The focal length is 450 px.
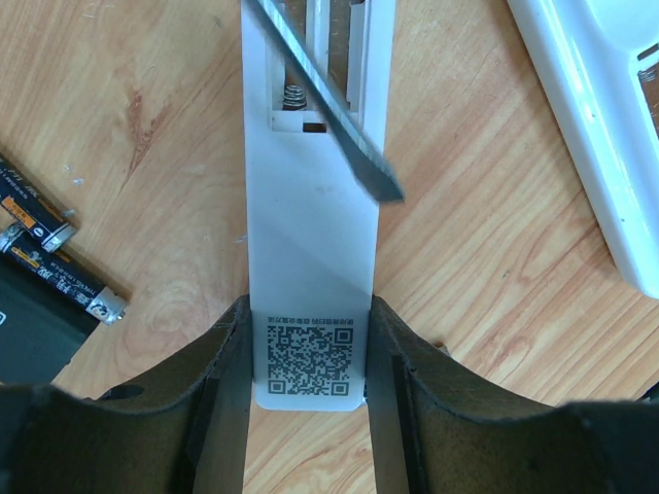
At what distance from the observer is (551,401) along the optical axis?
0.17 meters

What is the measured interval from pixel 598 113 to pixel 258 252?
9.5cm

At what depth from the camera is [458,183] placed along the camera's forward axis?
138 mm

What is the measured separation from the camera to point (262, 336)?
0.421ft

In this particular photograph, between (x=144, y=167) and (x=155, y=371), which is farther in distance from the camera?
(x=144, y=167)

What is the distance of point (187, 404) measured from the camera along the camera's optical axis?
0.208ft

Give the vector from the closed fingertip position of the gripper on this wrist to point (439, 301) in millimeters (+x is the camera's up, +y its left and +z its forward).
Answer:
(0, -43, 4)

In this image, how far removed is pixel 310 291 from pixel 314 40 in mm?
64

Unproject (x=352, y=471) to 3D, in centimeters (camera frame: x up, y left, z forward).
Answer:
(-9.2, -0.9, 18.1)

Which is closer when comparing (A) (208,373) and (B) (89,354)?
(A) (208,373)

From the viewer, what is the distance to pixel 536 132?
133 millimetres

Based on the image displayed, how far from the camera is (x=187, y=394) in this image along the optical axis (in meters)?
0.07

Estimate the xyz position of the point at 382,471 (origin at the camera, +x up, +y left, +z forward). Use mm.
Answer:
(-53, -12, 105)

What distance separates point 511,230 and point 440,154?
0.04 meters

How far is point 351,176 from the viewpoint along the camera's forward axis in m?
0.12

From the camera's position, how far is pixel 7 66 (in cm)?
12.0

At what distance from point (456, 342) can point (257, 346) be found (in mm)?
73

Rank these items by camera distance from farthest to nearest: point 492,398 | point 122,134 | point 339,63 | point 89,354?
point 89,354 → point 122,134 → point 339,63 → point 492,398

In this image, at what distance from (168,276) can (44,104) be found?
0.06 meters

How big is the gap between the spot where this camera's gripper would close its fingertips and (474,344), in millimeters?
61

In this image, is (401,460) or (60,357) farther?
(60,357)

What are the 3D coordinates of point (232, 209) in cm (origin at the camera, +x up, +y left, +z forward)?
(1.2, 3.0, 13.8)

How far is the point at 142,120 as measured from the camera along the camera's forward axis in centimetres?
12.7

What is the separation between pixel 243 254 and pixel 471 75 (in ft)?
0.28

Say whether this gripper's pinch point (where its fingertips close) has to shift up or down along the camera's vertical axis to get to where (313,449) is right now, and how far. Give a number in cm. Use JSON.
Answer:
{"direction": "down", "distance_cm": 6.2}

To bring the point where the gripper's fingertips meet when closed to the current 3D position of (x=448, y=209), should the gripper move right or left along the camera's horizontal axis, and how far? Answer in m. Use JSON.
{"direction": "right", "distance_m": 0.043}

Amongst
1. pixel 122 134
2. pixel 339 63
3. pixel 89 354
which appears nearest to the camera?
pixel 339 63
